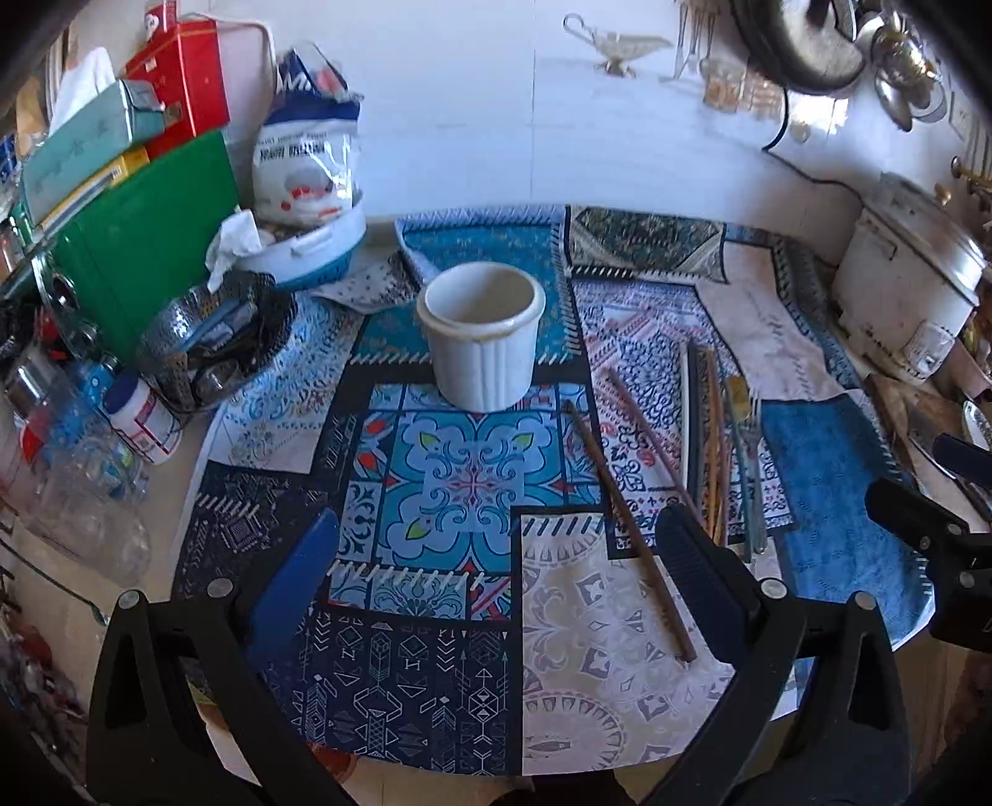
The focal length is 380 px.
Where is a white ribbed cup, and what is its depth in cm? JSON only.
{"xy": [480, 312], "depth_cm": 31.1}
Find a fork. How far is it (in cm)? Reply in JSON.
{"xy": [749, 426], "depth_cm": 31.1}
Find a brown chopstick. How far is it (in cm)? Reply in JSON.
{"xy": [649, 566], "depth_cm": 23.6}
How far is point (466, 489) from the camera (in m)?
0.28
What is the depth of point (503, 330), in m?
0.26
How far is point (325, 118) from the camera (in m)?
0.30
